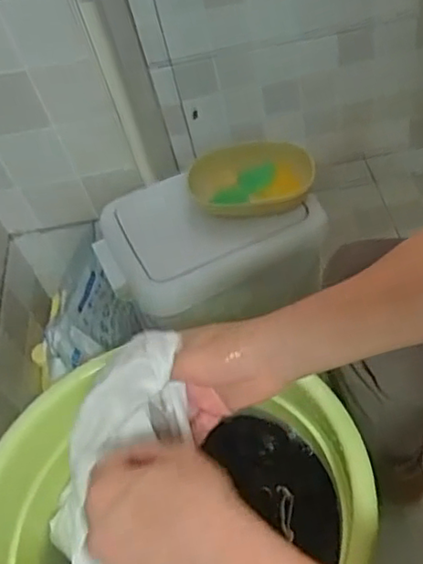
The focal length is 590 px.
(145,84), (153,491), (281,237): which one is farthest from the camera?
(145,84)

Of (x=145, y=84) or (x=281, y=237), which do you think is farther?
(x=145, y=84)

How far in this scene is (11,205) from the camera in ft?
2.625

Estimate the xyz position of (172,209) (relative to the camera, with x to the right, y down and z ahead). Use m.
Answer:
(-0.042, -0.085, 0.717)

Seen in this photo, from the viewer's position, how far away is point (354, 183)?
1.186 metres

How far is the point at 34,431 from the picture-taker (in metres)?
0.617

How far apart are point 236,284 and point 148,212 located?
139 mm

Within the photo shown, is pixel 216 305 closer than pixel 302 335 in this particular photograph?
No

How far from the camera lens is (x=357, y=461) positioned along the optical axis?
0.526 m

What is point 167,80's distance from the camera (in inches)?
42.27

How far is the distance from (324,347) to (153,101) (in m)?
0.776

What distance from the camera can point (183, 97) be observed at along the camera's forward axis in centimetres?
110.3

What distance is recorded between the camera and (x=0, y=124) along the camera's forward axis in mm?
718

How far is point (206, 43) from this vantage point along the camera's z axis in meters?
1.048

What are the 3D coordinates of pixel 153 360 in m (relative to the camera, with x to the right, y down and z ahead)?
(-0.039, 0.056, 0.428)

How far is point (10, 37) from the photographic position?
64.6 cm

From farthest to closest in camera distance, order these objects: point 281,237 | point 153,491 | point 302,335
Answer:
point 281,237 → point 302,335 → point 153,491

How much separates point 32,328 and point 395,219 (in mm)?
724

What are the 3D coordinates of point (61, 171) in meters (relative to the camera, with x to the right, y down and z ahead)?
(-0.182, -0.138, 0.778)

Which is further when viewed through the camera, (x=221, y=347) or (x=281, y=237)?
(x=281, y=237)

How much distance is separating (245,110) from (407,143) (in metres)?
0.379

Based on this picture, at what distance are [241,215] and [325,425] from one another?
264 millimetres

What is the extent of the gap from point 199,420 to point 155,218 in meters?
0.298
